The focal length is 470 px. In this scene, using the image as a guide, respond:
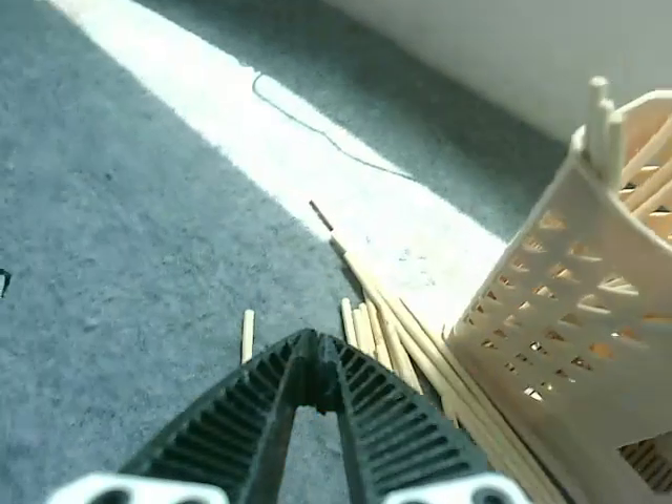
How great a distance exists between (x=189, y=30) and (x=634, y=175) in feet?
1.296

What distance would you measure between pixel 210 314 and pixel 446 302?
14.6 cm

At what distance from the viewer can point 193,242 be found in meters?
0.303

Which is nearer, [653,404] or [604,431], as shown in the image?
[653,404]

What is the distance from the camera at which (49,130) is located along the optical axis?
1.121 ft

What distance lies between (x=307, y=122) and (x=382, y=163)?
7.3 centimetres

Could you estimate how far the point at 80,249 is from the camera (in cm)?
28.9

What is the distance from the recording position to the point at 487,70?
1.380 ft

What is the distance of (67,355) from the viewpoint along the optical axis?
0.252 metres

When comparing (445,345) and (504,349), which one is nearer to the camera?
(504,349)

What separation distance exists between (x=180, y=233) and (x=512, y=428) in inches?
9.09

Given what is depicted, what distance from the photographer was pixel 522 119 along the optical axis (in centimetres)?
42.5

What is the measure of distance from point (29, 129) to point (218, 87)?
142 millimetres

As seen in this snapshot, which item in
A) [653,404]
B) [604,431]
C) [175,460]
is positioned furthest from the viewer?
[604,431]

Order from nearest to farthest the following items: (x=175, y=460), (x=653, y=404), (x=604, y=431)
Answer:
1. (x=175, y=460)
2. (x=653, y=404)
3. (x=604, y=431)

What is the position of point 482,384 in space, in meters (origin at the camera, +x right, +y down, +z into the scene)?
(0.076, 0.075, 0.270)

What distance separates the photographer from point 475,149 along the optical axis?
39.5cm

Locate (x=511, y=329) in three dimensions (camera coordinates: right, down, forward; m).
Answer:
(0.079, 0.037, 0.230)

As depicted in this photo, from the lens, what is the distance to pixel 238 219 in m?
0.319

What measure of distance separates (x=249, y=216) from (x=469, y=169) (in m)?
0.180

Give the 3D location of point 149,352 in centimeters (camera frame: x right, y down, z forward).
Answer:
(-10.8, 5.4, 25.8)

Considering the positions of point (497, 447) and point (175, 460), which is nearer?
point (175, 460)

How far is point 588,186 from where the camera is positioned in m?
0.159
